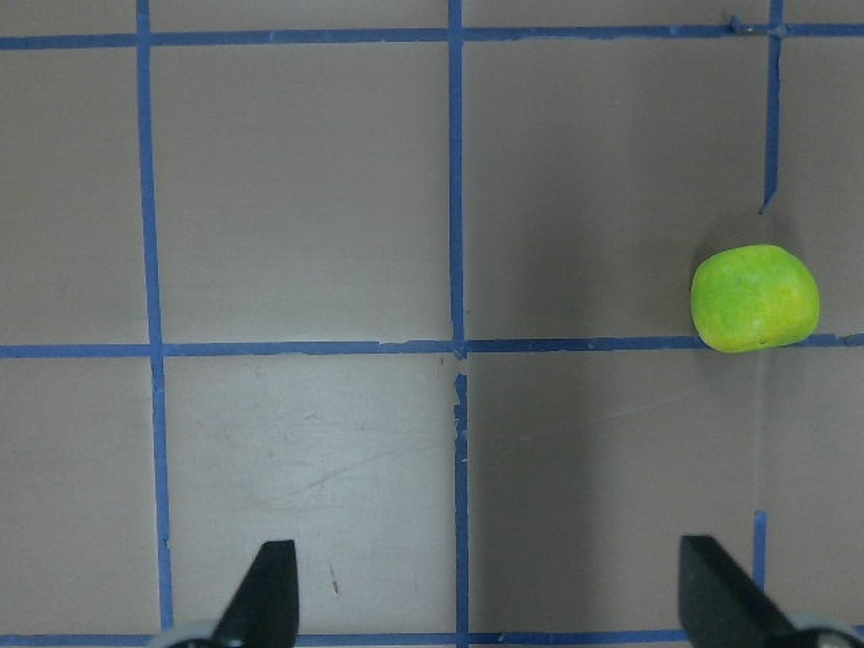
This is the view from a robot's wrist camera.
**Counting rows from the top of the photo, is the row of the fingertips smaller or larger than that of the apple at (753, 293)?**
larger

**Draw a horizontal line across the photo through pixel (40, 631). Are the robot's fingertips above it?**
yes

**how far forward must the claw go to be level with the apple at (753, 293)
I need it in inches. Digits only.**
10.8

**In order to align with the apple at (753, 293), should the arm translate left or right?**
right

